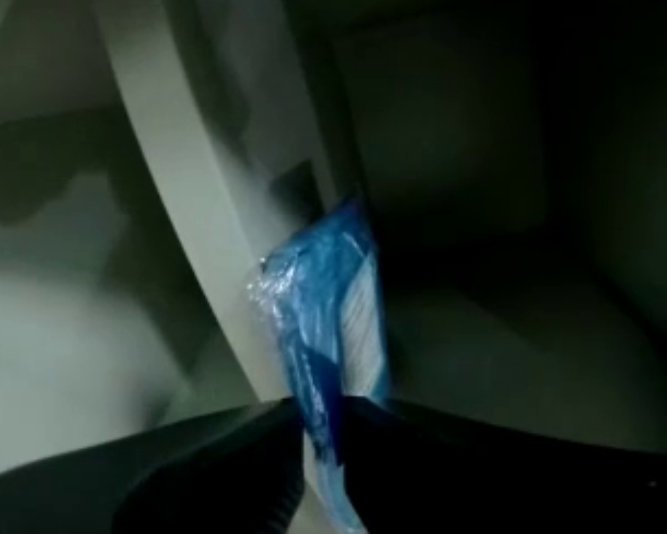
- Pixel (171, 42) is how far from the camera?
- Roughly 6.4 centimeters from the viewpoint.
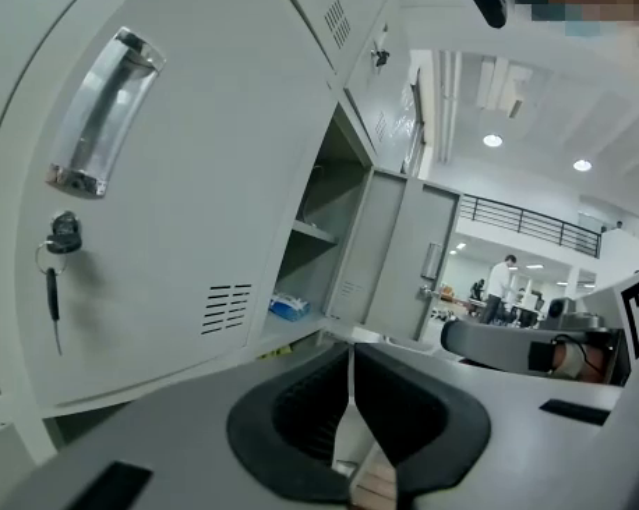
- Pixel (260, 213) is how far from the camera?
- Roughly 25.5 centimeters from the viewpoint.
